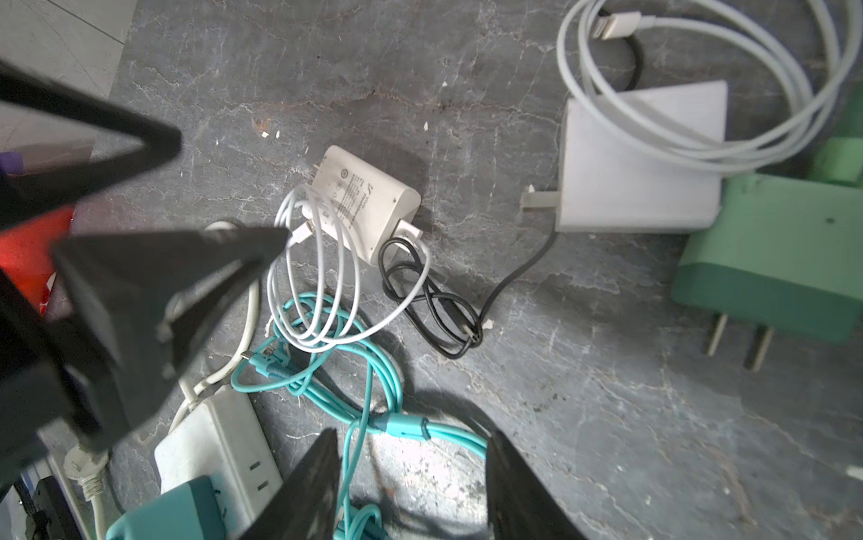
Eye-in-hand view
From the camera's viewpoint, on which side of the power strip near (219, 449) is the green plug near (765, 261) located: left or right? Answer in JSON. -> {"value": "right"}
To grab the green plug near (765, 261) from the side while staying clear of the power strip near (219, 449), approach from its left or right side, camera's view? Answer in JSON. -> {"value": "right"}
